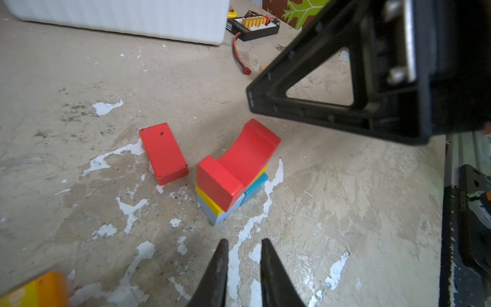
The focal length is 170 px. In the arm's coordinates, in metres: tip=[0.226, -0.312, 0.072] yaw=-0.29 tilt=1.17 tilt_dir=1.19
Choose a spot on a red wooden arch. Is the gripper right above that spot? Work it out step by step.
Red wooden arch: pixel (239, 164)
Spot straight below the gripper: (226, 269)
Error right in the picture ≈ -0.002 m
Error up in the picture ≈ 0.053 m
Picture right, in the arm's axes = (cos(yaw), sin(yaw)) = (cos(-0.29), sin(-0.29)) = (0.958, -0.286)
Picture up, in the arm's axes = (-sin(yaw), cos(yaw)) = (0.286, 0.958)
Move = error right · picture right + error up · picture up = -0.002 · (0.958, -0.286) + 0.053 · (0.286, 0.958) = (0.013, 0.051) m
New position = tip + move = (0.226, -0.312) + (0.013, 0.051) = (0.239, -0.261) m
Length of the move = √(0.013² + 0.051²) = 0.053 m
Lined up (within 0.02 m)? 0.053 ≥ 0.02, so no
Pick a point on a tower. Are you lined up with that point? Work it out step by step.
Tower: pixel (210, 206)
Spot straight below the gripper: (226, 269)
Error right in the picture ≈ -0.019 m
Error up in the picture ≈ 0.034 m
Picture right, in the arm's axes = (cos(yaw), sin(yaw)) = (cos(-0.29), sin(-0.29)) = (0.958, -0.286)
Picture up, in the arm's axes = (-sin(yaw), cos(yaw)) = (0.286, 0.958)
Move = error right · picture right + error up · picture up = -0.019 · (0.958, -0.286) + 0.034 · (0.286, 0.958) = (-0.008, 0.038) m
New position = tip + move = (0.226, -0.312) + (-0.008, 0.038) = (0.218, -0.274) m
Length of the move = √((-0.008)² + 0.038²) = 0.039 m
Lined up (within 0.02 m)? 0.039 ≥ 0.02, so no
